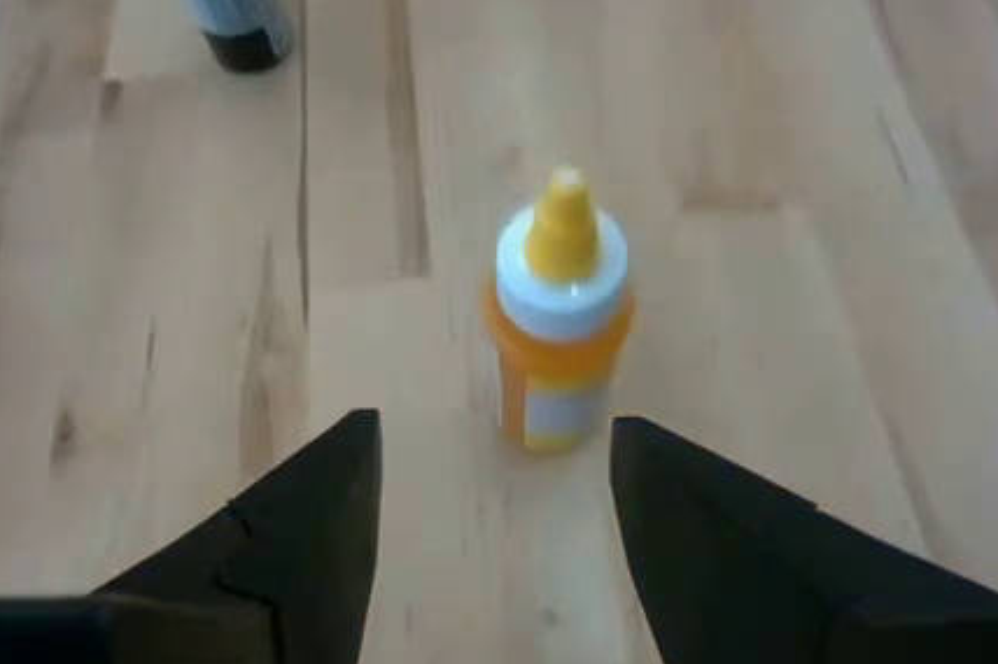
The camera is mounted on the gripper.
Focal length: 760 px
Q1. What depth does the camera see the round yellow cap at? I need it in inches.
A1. 5.5 inches.

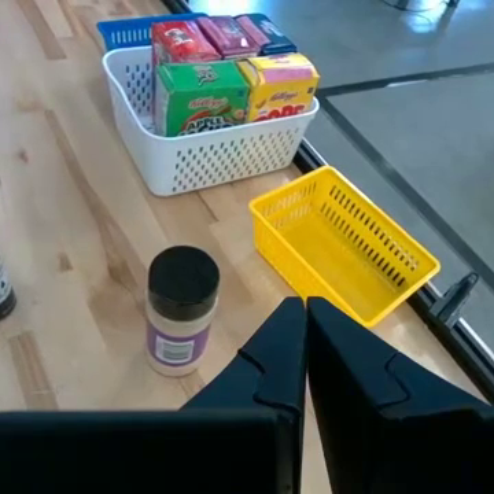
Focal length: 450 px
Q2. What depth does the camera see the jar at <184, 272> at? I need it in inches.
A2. 11.0 inches.

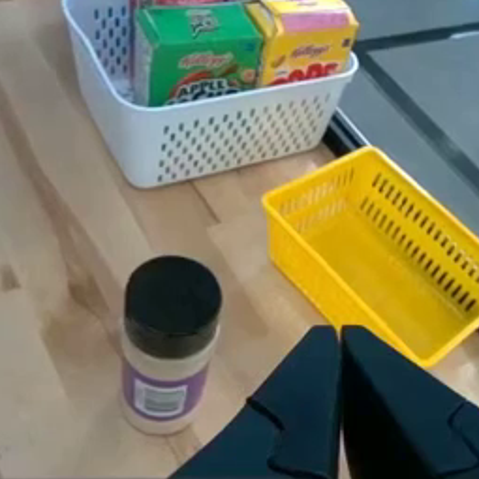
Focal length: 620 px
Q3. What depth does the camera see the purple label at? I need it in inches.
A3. 12.5 inches.

